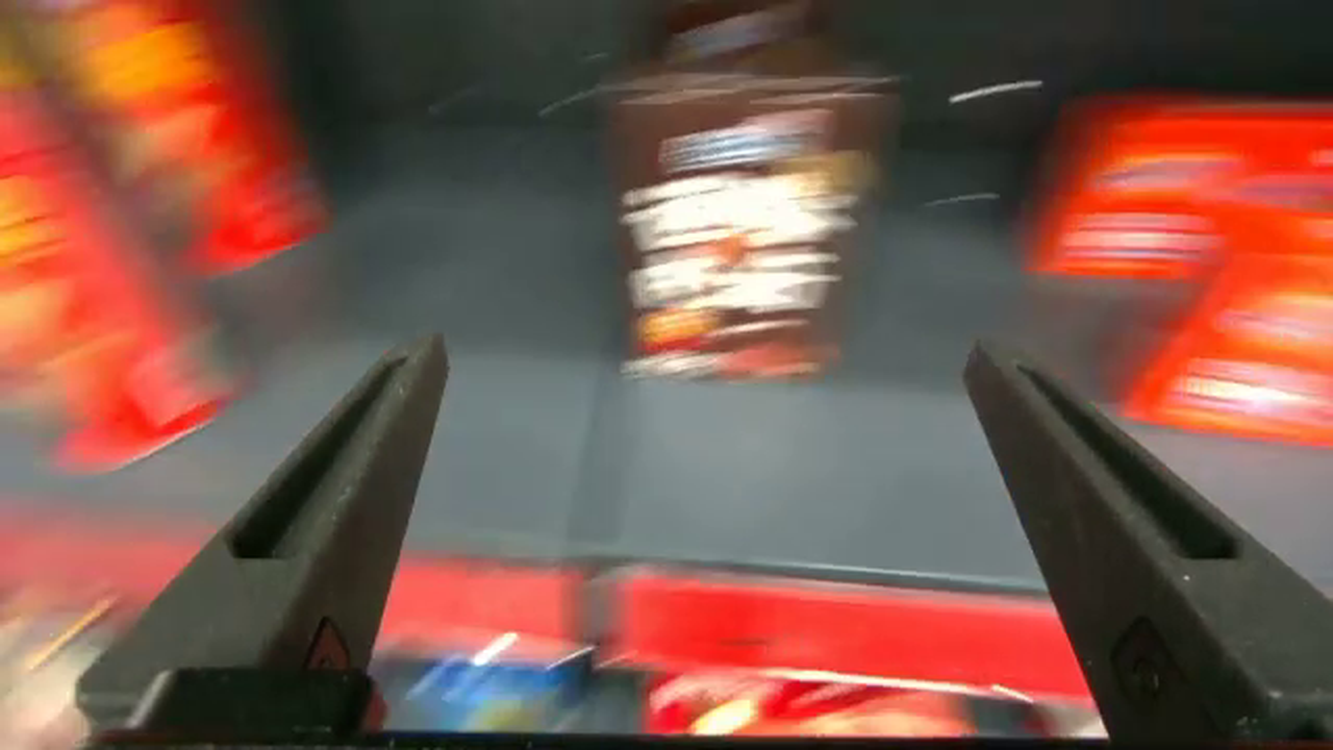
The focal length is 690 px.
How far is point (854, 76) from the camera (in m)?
0.252
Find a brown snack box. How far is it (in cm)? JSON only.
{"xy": [746, 134], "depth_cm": 25.0}
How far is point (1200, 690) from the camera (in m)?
0.066
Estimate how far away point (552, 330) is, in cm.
38.6
